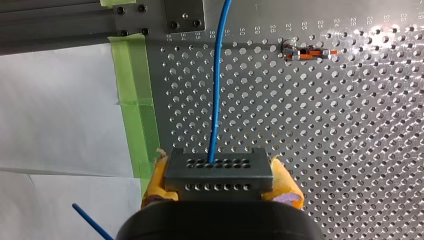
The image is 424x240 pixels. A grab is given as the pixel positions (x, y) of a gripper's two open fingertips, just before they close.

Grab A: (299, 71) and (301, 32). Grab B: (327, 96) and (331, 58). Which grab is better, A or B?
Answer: A

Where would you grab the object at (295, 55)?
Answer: [[304, 69], [307, 34]]

